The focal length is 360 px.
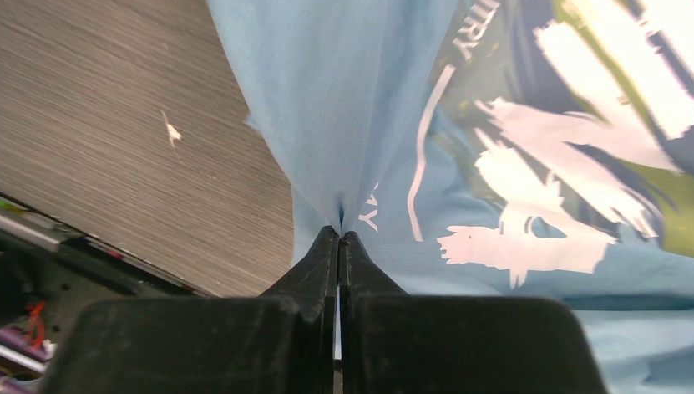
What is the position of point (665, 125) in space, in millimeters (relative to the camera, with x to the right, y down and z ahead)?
(178, -40, 200)

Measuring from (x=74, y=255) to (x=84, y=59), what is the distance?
142 millimetres

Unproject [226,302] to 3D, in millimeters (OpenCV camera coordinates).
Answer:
(-12, 10, 34)

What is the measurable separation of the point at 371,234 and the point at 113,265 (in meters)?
0.197

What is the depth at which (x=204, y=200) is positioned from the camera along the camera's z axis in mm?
247

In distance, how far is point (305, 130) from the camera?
8.24 inches

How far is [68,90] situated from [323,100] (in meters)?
0.176

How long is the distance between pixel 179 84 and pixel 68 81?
7.8 centimetres

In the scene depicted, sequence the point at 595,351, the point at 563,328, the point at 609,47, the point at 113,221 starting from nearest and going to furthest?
the point at 563,328, the point at 609,47, the point at 595,351, the point at 113,221

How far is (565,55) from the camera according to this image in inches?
7.77

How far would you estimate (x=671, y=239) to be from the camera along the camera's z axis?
210 mm

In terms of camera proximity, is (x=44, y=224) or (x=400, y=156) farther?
(x=44, y=224)

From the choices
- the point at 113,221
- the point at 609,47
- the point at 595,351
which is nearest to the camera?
the point at 609,47

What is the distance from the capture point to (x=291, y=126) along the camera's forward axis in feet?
0.691

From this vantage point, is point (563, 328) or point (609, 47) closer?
point (563, 328)

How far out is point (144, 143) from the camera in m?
0.241

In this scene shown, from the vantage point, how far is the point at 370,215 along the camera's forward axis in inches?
8.89

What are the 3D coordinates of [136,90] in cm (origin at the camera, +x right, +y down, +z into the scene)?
(-13.6, -6.9, 23.2)

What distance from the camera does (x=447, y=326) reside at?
0.108 ft

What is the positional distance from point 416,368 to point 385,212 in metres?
0.194

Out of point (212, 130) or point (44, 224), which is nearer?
point (212, 130)

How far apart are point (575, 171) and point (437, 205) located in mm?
82

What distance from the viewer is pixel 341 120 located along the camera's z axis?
20.6 cm
